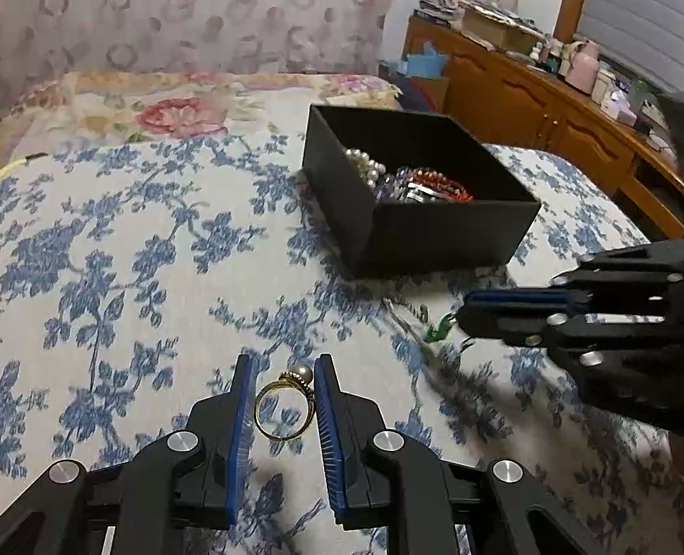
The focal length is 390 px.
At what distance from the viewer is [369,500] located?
0.229 feet

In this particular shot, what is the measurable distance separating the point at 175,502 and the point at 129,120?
1077 mm

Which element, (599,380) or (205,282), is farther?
(205,282)

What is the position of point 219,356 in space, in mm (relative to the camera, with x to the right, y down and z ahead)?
(-57, 38, 176)

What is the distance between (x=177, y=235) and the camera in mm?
226

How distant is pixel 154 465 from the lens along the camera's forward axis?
0.07 m

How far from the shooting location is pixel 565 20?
1440mm

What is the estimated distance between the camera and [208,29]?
1.59 metres

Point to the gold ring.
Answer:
(285, 404)

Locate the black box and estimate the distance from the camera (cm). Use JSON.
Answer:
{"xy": [420, 219], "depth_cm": 20.4}

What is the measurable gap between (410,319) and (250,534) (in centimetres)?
14.1

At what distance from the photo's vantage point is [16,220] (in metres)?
0.20

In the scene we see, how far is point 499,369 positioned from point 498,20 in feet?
5.94

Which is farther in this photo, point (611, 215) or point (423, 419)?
point (611, 215)

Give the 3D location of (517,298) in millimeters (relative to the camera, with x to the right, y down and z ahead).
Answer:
(81, 10, 168)

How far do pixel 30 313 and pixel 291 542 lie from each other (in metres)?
0.17

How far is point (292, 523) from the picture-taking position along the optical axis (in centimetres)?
13.1

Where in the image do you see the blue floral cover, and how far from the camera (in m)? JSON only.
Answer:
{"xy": [134, 244], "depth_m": 0.213}

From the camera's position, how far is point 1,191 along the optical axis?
0.22 m
